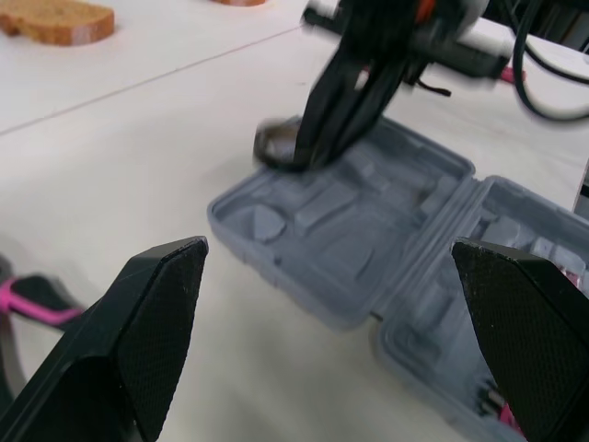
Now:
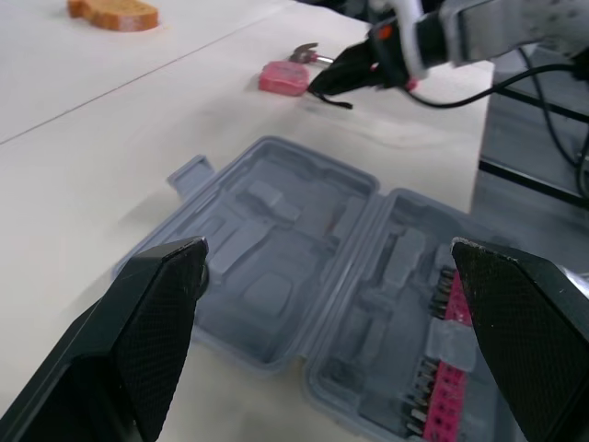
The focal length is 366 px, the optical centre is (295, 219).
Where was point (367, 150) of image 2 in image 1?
[464, 137]
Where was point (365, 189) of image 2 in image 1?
[459, 171]
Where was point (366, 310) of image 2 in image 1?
[447, 289]
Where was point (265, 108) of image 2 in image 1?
hidden
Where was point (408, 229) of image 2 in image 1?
[501, 217]
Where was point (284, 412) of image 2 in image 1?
[353, 365]
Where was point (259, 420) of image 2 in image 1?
[327, 367]
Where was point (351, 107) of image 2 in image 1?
[449, 94]
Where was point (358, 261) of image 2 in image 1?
[445, 238]
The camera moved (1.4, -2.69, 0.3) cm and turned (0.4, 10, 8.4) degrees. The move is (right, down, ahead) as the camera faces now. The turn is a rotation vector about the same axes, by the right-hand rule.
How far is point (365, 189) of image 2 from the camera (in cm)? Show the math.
Same point in image 1: (459, 171)
Lens distortion: small
Without the rotation = (459, 171) rotated by (-0.4, -10, -8.4) degrees = (379, 159)
Parallax in y = 159 - 189 = -30 px
Pixels from centre = 159 - 219 = -60 px
Depth = (focal length × move down - pixels from centre × move ahead) / parallax = (366 × (-2.69) - (-60) × 0.3) / (-30) = (-984.54 - (-18)) / (-30) = -966.54 / (-30) = 32.2 cm
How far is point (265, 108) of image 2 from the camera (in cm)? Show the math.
Same point in image 1: hidden, so can't triangulate
Depth by eye ≈ 41.5 cm
